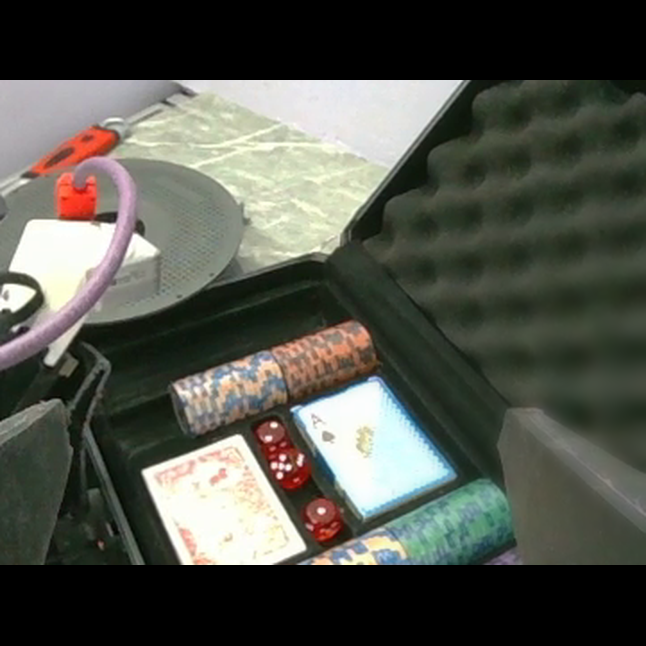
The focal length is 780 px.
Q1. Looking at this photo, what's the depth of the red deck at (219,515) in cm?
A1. 43.8

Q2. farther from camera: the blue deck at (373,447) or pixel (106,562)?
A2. blue deck at (373,447)

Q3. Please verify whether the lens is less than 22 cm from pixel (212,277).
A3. no

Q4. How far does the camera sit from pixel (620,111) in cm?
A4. 47.9

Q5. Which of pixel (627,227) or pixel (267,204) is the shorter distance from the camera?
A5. pixel (627,227)

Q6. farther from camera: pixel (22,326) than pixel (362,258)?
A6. no

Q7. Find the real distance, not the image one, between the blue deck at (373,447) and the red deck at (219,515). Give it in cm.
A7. 10.2

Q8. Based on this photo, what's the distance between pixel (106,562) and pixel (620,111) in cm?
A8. 39.8

